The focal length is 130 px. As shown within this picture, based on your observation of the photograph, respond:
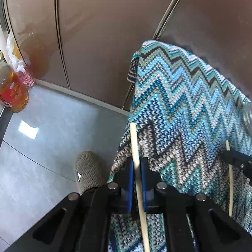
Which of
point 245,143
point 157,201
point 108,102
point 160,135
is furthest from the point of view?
point 108,102

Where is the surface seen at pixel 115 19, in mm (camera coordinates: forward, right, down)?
(202, -29, -223)

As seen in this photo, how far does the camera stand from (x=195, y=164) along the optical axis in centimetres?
13.7

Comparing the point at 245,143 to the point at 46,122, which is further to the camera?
the point at 46,122

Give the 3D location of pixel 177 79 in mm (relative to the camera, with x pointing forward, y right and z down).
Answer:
(164, 73, -67)

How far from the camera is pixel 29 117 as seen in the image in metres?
0.545

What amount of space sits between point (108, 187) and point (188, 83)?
0.590 feet

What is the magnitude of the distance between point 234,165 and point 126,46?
320 millimetres

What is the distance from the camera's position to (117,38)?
0.249m

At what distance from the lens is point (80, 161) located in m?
0.517

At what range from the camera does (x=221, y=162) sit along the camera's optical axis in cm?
14.8

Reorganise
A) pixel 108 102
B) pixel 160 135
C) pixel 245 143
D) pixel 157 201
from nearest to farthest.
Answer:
pixel 157 201
pixel 160 135
pixel 245 143
pixel 108 102

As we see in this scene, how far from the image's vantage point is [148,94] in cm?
14.1

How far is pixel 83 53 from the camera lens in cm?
31.6

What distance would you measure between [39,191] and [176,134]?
0.649 meters

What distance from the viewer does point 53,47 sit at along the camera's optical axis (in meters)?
0.310

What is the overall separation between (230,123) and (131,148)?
19.5 centimetres

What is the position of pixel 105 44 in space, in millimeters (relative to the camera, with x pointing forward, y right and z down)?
(272, -56, -204)

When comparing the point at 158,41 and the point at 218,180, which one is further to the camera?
the point at 158,41

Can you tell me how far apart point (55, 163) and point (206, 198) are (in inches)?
24.11

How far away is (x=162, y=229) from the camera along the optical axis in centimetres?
10.7

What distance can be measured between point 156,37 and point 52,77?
478 mm

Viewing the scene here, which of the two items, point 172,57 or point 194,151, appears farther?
point 172,57
